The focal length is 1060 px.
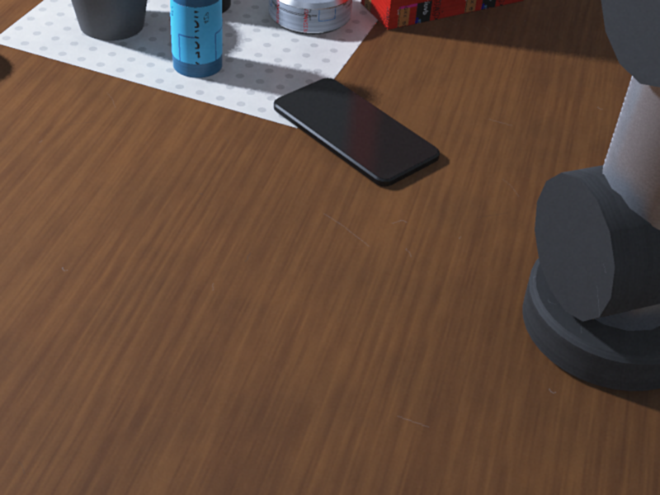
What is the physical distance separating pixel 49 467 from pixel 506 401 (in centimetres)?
30.3

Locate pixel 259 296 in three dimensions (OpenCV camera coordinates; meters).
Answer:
(-0.052, 0.036, 0.781)

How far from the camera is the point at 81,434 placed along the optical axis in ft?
2.22

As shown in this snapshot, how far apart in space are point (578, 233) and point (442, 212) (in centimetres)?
18.9

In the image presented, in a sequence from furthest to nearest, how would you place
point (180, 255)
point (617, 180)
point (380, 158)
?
1. point (380, 158)
2. point (180, 255)
3. point (617, 180)

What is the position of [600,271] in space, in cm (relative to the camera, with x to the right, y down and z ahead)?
(17.3, 1.6, 67.5)

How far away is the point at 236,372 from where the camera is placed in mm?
724

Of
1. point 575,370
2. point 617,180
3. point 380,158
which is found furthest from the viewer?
point 380,158

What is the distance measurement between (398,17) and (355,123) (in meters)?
0.19

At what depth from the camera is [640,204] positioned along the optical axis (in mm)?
660

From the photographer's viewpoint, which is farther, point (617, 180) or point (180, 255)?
point (180, 255)

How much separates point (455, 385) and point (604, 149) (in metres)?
0.33

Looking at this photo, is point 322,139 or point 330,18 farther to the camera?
point 330,18

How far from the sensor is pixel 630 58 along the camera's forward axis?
23.71 inches

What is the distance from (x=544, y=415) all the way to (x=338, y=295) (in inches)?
6.88

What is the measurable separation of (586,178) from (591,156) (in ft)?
0.88

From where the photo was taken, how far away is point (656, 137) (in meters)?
0.63

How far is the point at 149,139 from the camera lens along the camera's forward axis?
36.12 inches

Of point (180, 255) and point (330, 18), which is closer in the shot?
point (180, 255)

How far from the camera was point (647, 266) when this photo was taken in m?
0.67

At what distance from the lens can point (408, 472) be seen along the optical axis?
671 mm

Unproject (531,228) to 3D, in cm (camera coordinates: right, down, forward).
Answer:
(16.4, -1.6, 85.8)

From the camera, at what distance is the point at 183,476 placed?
0.66 meters
